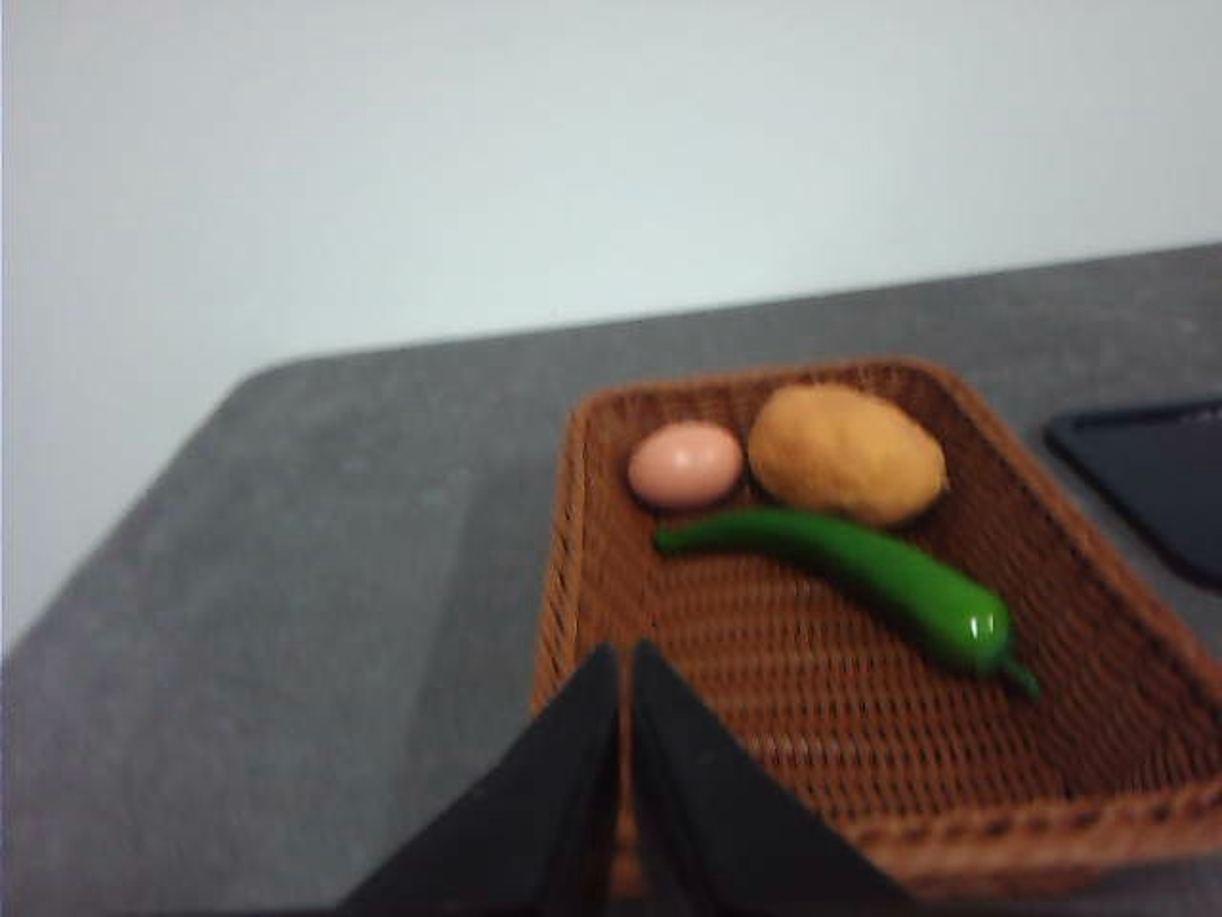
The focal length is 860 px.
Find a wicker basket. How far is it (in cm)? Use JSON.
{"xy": [982, 791], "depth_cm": 28.1}
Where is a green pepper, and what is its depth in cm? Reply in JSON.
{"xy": [944, 610], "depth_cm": 31.4}
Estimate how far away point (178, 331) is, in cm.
70.4
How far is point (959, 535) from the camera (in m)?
0.373
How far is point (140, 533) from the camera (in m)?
0.495
